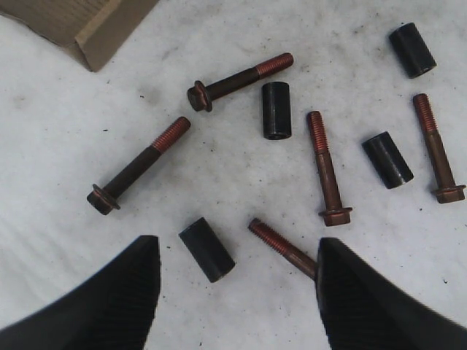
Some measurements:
Prompt: Measure the sleeve for me, longest side. Roughly is fine.
Response: Around 3 cm.

Prompt: is the sleeve over 3 cm wide
(yes/no)
Response: No.

Prompt: Estimate how far the sleeve seen at (208, 249) lies from the longer bolt seen at (139, 166) in the physical scene. Roughly is fine.
Response: Around 6 cm.

